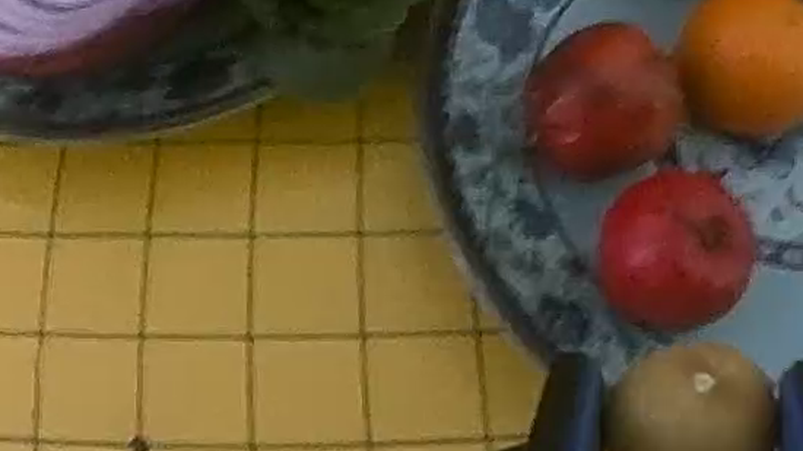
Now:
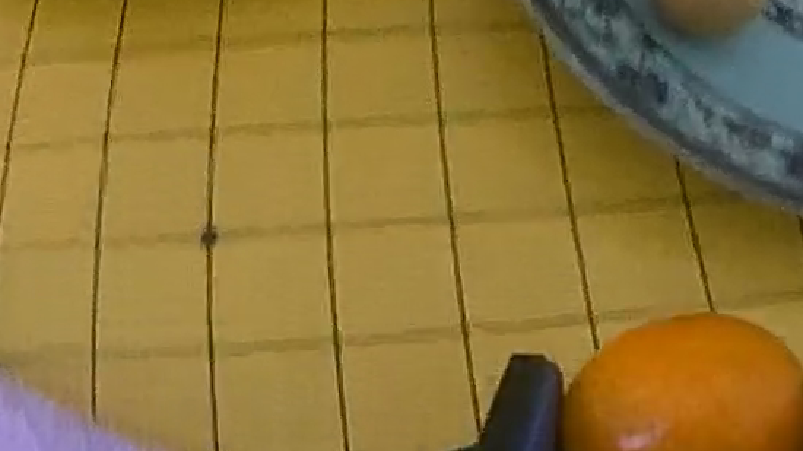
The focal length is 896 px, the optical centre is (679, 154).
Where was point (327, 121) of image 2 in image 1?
[252, 333]
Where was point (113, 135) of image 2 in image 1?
[47, 330]
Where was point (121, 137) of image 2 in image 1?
[56, 334]
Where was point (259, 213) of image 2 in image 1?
[186, 426]
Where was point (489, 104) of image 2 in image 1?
[412, 321]
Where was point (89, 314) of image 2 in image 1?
out of view
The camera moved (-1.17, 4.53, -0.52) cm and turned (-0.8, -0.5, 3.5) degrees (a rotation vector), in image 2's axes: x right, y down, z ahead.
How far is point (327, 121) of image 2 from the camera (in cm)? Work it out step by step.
Same point in image 1: (252, 333)
Lens distortion: too large to triangulate
Depth: about 16.9 cm
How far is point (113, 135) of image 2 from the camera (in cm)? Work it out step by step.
Same point in image 1: (47, 330)
Lens distortion: too large to triangulate
Depth: about 15.4 cm
